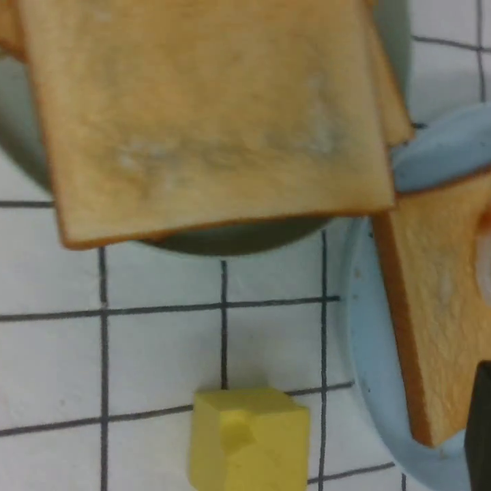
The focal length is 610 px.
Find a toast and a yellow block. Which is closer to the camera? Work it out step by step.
Toast: pixel (452, 331), depth ≈ 28.1 cm
Yellow block: pixel (249, 438), depth ≈ 22.1 cm
Comparison: 22.1 < 28.1
Closer to the camera: yellow block
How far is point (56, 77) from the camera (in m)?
0.166
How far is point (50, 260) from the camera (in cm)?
21.6
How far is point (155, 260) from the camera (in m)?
0.235
